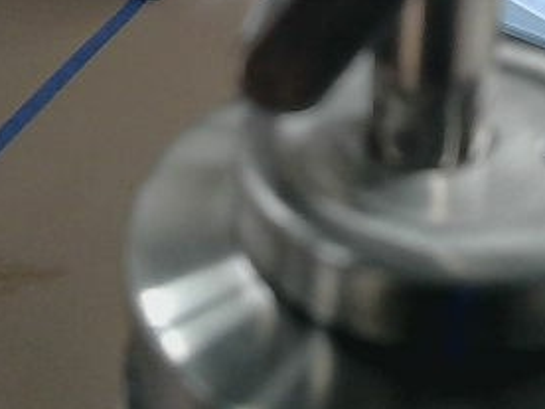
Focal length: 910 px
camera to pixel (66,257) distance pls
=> It's roughly 17.9 inches from the lens.
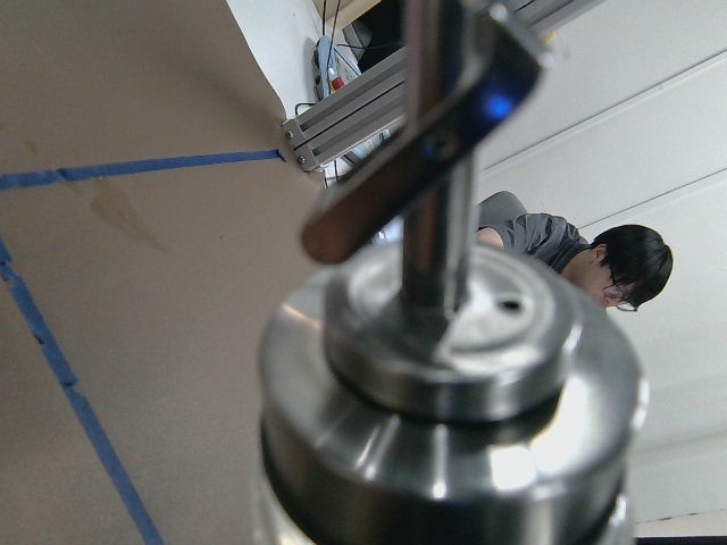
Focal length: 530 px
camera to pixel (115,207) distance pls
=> It's roughly 15.1 inches from the lens.
